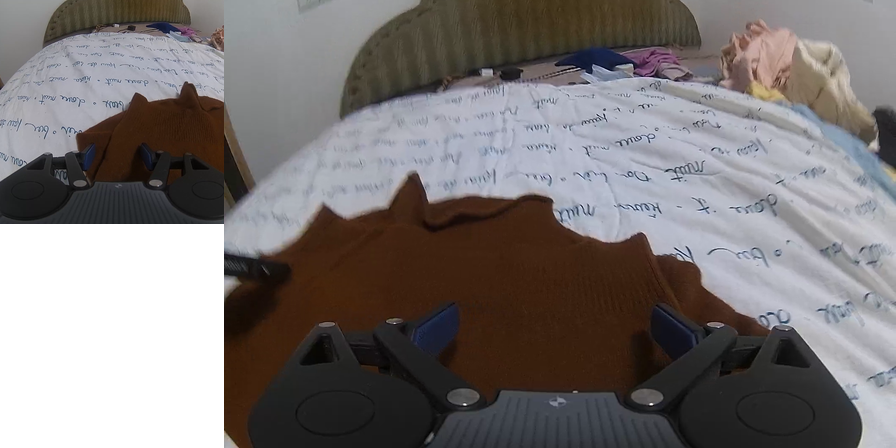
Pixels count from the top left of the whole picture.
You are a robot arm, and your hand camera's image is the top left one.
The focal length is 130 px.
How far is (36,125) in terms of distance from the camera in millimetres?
188

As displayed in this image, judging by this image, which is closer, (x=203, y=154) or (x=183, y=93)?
(x=203, y=154)

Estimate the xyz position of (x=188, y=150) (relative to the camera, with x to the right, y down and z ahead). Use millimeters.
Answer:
(108, 54, 154)

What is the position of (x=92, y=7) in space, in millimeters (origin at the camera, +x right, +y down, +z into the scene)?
(-160, -812, 743)

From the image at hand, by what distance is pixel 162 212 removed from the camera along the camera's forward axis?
0.039 meters

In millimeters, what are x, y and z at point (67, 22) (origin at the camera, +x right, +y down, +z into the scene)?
(-334, -652, 737)

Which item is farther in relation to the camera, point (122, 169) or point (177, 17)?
point (177, 17)

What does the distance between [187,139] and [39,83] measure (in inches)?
12.51

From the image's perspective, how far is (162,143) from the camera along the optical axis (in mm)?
165

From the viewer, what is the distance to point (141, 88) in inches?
9.89

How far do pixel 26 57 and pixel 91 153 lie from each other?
39.20 inches

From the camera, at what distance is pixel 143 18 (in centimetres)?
103.2

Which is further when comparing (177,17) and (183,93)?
(177,17)

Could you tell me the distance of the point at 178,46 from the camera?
386 millimetres

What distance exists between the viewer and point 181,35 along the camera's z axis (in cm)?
78.3

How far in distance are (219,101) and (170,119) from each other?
15.7 centimetres

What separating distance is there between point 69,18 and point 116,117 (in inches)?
36.35

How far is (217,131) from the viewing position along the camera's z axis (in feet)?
0.560

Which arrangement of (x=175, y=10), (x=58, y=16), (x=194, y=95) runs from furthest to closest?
(x=175, y=10) > (x=58, y=16) > (x=194, y=95)

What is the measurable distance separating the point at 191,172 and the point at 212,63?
0.458 metres

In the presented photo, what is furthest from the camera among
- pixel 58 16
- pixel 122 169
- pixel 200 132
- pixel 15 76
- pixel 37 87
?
pixel 58 16

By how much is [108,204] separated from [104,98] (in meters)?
0.199

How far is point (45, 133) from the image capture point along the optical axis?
18.0 cm
